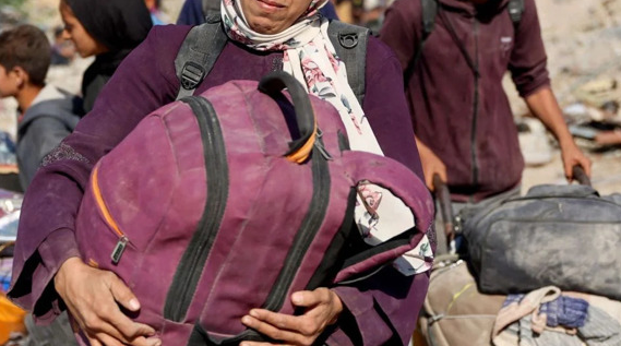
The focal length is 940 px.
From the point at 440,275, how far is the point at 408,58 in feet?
3.20

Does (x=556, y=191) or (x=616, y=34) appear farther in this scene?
(x=616, y=34)

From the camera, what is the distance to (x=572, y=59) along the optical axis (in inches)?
695

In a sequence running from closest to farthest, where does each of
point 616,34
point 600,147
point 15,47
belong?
point 15,47
point 600,147
point 616,34

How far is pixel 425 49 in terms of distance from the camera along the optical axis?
3.72m

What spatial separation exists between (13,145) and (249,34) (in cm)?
277

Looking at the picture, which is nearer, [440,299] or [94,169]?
[94,169]

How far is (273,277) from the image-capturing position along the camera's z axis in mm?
1512

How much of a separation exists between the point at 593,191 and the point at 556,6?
32.1 m

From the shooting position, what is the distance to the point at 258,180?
1.45 metres

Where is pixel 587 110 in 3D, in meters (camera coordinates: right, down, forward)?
(3.46, -0.78, 11.81)

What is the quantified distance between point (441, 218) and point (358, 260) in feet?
6.36

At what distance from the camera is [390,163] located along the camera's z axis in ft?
5.13

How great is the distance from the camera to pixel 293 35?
6.16 ft

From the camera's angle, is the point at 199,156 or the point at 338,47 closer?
the point at 199,156

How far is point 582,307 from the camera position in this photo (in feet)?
9.37

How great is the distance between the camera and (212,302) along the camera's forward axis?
1.51m

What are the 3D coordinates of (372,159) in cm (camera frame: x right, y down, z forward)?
(10, -2, 156)

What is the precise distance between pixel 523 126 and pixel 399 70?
8625mm

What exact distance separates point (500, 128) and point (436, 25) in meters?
0.48

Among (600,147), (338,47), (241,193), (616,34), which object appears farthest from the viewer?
(616,34)

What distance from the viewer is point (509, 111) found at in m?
3.83

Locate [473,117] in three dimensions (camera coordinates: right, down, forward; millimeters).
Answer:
(641, -220, 3716)
